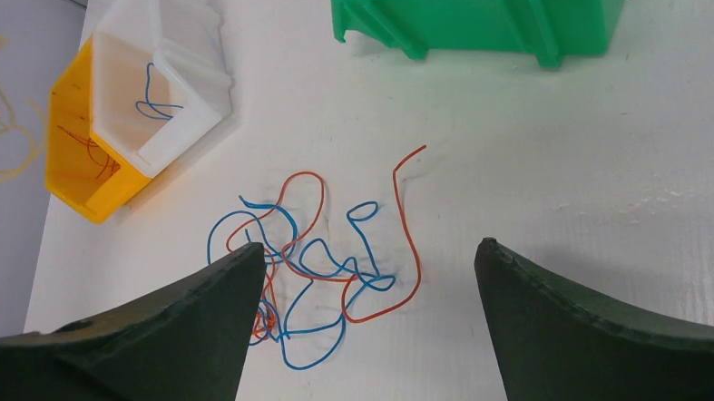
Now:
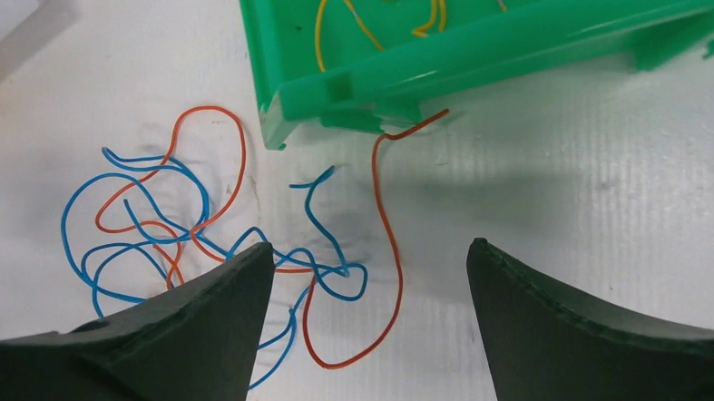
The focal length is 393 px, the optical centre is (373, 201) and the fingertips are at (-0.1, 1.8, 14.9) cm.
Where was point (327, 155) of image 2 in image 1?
[373, 198]
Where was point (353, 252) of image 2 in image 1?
[388, 266]
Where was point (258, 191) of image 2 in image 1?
[329, 226]
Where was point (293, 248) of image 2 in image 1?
[348, 264]
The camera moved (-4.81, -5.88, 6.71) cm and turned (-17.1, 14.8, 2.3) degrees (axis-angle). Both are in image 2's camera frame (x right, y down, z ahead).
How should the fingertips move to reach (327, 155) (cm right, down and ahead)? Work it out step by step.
In image 1: (373, 198)
Lens distortion: small
Corrected for the turn = (373, 198) rotated by (17.1, -14.8, -2.3) degrees = (263, 76)
Parallax in y = 76 - 155 = -79 px
Pixels from centre = 76 - 201 = -125 px
Depth = (focal length * move down - pixels from centre * move ahead) / parallax = (393 * (-5.88) - (-125) * 6.71) / (-79) = (-2310.84 - (-838.75)) / (-79) = -1472.09 / (-79) = 18.6 cm
Right of the camera = (x - centre x) * depth / focal length = (327 - 373) * 18.6 / 393 = -2.2 cm
Down from the camera = (y - centre y) * depth / focal length = (155 - 201) * 18.6 / 393 = -2.2 cm
From the fingertips = (right, down, depth) - fingertips = (-2.2, -2.2, 18.6) - (-0.1, 1.8, 14.9) = (-2.1, -4.0, 3.7) cm
Between the fingers? no
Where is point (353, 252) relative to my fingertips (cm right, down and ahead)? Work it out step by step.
In image 1: (388, 266)
Lens distortion: small
Corrected for the turn = (388, 266) rotated by (17.1, -14.8, -2.3) degrees = (285, 149)
Parallax in y = 149 - 252 = -103 px
Pixels from centre = 149 - 201 = -52 px
Depth = (focal length * move down - pixels from centre * move ahead) / parallax = (393 * (-5.88) - (-52) * 6.71) / (-103) = (-2310.84 - (-348.92)) / (-103) = -1961.92 / (-103) = 19.0 cm
Right of the camera = (x - centre x) * depth / focal length = (353 - 373) * 19.0 / 393 = -1.0 cm
Down from the camera = (y - centre y) * depth / focal length = (252 - 201) * 19.0 / 393 = 2.5 cm
From the fingertips = (right, down, depth) - fingertips = (-1.0, 2.5, 19.0) - (-0.1, 1.8, 14.9) = (-0.9, 0.7, 4.1) cm
Between the fingers? no
